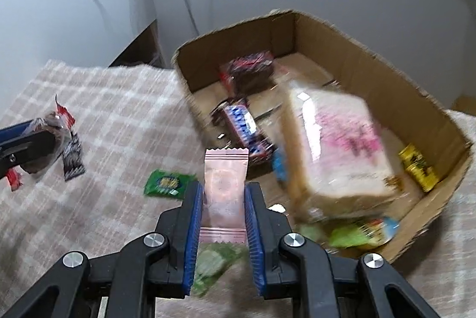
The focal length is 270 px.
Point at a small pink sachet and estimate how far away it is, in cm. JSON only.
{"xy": [225, 191], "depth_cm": 12.4}
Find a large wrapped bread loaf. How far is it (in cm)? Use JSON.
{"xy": [338, 152], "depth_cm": 16.4}
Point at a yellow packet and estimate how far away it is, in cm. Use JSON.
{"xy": [418, 167], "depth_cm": 18.1}
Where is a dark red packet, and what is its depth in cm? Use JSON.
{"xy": [248, 70], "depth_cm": 26.8}
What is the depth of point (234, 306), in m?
0.154
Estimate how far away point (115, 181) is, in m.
0.239
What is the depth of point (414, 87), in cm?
18.4
